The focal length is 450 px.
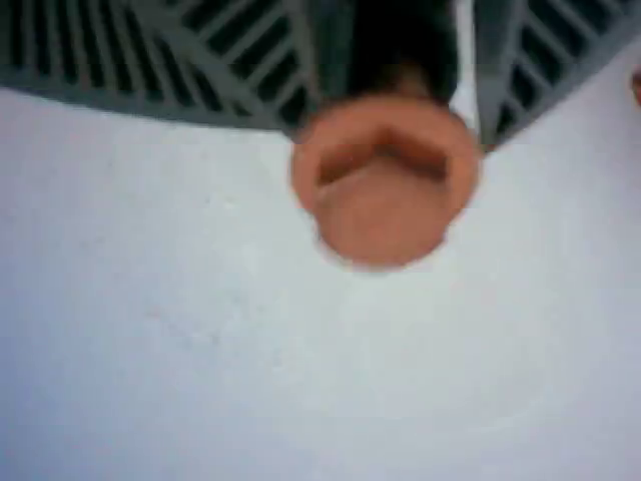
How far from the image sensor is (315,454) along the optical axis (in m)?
0.218

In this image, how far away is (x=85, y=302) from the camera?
0.212m

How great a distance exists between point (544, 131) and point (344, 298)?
0.170 m

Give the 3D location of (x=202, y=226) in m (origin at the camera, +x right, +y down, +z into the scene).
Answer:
(-0.055, -0.004, 0.235)

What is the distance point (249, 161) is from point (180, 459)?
0.150 meters

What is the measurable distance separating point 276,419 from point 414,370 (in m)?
0.077

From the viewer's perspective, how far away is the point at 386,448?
0.228 metres

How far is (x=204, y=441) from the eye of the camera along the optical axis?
0.208 meters

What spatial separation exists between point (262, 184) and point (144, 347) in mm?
102

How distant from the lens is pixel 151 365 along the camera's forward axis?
21.2 cm

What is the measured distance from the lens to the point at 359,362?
9.29 inches

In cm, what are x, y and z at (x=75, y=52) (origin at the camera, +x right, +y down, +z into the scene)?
(-3.4, -2.6, 6.6)

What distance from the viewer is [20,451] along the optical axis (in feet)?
0.623

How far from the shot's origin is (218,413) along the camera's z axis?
0.213m
